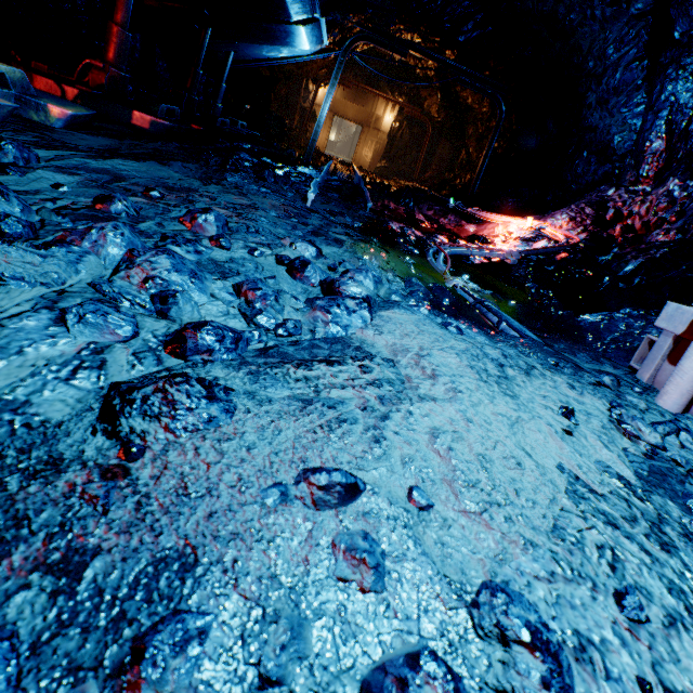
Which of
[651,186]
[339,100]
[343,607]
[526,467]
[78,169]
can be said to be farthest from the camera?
[339,100]

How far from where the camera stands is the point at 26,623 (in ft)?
1.38

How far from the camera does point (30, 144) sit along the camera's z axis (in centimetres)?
208

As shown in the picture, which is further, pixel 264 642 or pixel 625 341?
pixel 625 341

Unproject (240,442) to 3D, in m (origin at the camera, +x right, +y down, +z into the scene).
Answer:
(-0.23, 0.21, 0.77)

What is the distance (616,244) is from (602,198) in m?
1.81

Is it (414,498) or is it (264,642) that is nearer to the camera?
(264,642)

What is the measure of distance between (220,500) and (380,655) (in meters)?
0.35

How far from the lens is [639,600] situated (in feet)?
2.22

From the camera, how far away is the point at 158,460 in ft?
2.21

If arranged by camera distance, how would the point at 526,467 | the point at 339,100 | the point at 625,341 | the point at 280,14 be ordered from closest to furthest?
the point at 526,467, the point at 625,341, the point at 280,14, the point at 339,100

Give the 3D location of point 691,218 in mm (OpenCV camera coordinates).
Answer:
(4502, -1675, 4523)

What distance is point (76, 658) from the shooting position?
405mm

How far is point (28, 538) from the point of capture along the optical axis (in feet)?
1.65

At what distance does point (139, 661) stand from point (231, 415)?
49cm

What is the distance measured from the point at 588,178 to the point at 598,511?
8.93 m

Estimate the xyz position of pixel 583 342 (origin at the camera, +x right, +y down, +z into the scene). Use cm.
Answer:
(192, -3, 281)

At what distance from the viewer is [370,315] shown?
1708mm

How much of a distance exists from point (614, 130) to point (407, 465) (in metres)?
8.87

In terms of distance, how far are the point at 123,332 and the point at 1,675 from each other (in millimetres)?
735

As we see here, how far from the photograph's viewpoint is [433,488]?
32.1 inches

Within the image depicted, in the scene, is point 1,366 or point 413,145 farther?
point 413,145

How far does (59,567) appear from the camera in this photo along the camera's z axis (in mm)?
480
